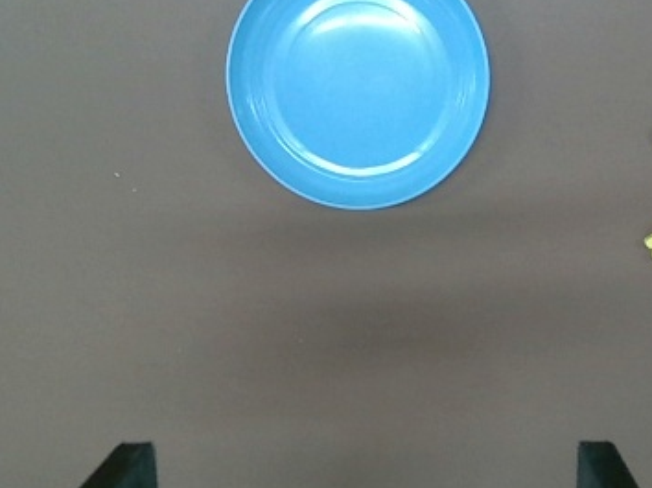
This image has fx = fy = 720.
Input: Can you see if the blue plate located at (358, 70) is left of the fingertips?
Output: Yep
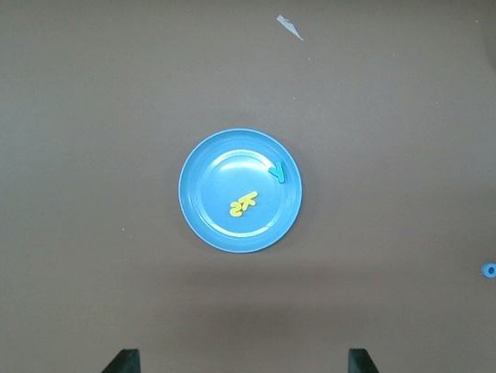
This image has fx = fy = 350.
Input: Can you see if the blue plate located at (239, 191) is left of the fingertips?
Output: Yep
